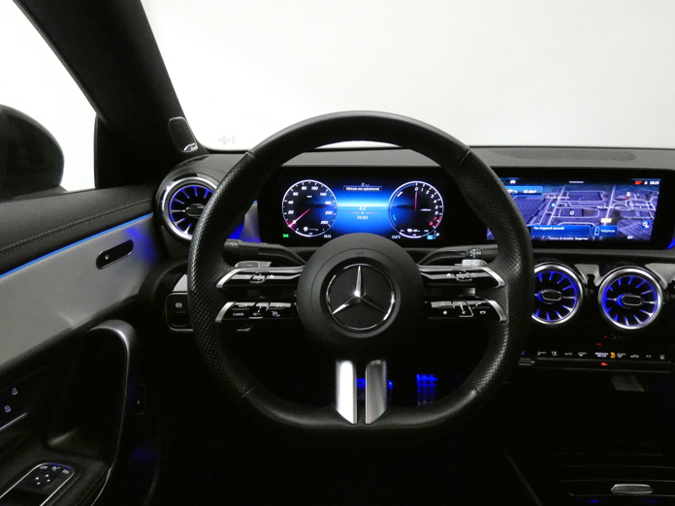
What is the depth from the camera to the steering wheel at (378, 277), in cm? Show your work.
Edge pixels: (188, 272), (533, 272)
Actual size parallel to the image plane ≈ 38.4 cm
Size in the image = 533 - 188 = 345 px
Focal length ≈ 450 px
Depth = focal length · actual size / size in the image = 450 · 38.4 / 345 = 50.1 cm
